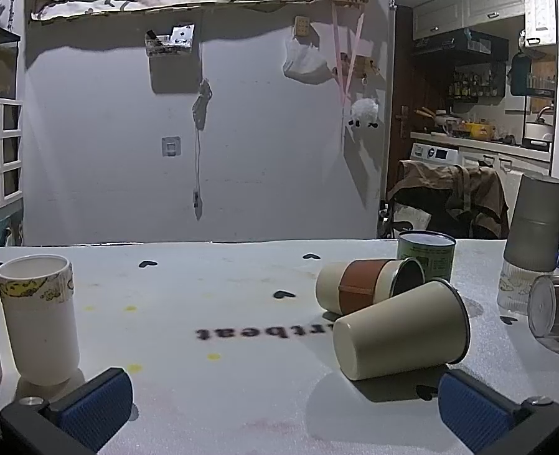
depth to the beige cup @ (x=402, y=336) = 36.6 centimeters
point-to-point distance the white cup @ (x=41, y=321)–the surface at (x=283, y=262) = 42.3 centimeters
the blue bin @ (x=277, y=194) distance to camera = No blue bin visible
